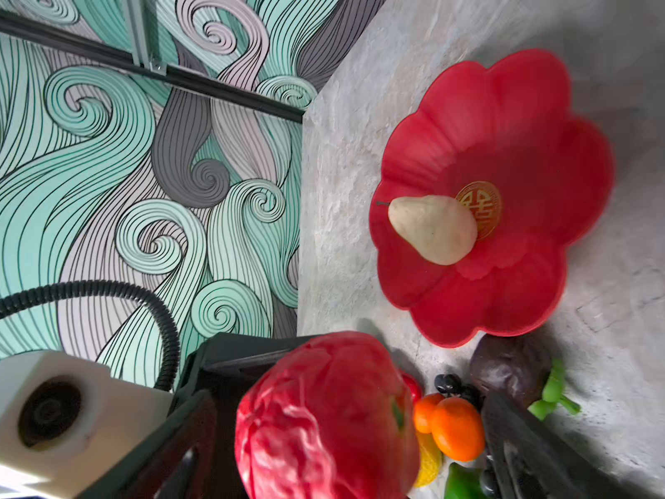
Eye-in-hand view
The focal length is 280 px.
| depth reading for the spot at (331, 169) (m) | 0.623 |
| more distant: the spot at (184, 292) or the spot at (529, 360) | spot at (184, 292) |
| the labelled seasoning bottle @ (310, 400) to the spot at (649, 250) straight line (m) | Not in frame. |
